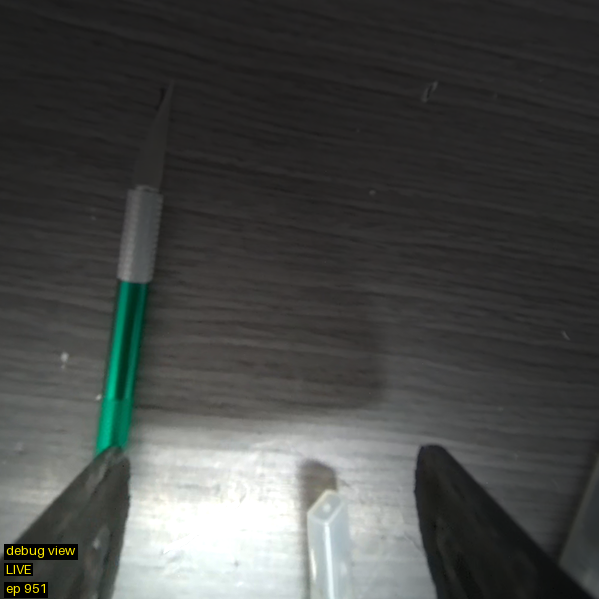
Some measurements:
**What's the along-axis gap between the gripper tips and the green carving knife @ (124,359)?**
12 millimeters

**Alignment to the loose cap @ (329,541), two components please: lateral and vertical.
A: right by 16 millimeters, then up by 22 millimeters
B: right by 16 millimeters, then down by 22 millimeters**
B

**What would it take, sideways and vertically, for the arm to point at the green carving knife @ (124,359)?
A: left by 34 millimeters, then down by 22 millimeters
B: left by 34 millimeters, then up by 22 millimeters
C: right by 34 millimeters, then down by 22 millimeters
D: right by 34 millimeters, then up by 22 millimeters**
B

